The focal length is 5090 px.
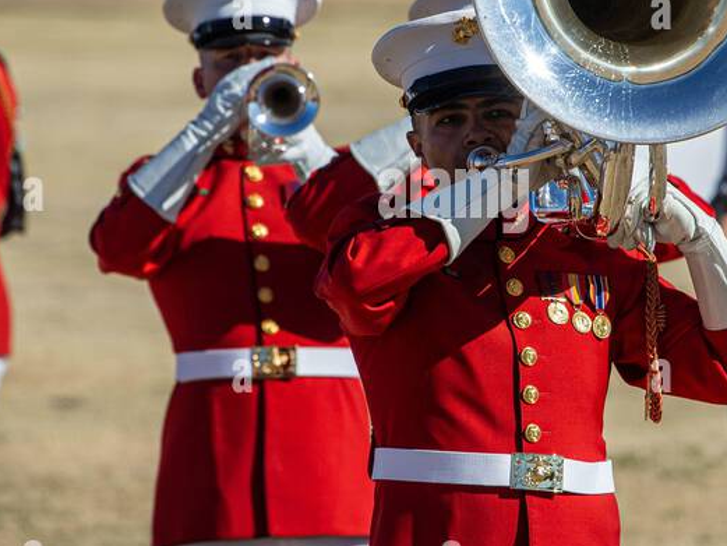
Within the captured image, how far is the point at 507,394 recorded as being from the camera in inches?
357

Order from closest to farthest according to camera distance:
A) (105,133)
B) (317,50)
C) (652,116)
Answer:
(652,116), (105,133), (317,50)

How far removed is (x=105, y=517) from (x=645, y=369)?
389 inches

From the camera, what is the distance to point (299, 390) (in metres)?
11.7

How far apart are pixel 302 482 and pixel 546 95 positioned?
12.0ft

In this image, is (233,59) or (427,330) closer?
(427,330)

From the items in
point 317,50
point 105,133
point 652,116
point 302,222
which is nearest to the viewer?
point 652,116

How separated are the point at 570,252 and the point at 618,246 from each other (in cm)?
78

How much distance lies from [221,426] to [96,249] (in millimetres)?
527

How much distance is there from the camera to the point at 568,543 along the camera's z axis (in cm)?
907

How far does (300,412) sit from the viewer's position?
11654 mm

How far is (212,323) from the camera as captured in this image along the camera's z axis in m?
11.8

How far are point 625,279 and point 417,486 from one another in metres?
0.55

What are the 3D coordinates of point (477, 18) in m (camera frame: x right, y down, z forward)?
(0.18, -0.40, 8.11)

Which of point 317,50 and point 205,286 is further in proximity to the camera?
point 317,50

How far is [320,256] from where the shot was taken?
11.8m

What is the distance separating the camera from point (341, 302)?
9.00m

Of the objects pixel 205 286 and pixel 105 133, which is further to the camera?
pixel 105 133

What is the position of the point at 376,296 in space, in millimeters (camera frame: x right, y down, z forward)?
(22, 42, 8939)

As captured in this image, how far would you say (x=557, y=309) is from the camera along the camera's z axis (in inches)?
360

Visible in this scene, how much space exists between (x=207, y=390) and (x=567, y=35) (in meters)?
3.66

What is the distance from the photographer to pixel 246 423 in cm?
1160

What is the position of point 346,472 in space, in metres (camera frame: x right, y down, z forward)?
(-0.04, 0.46, 11.67)
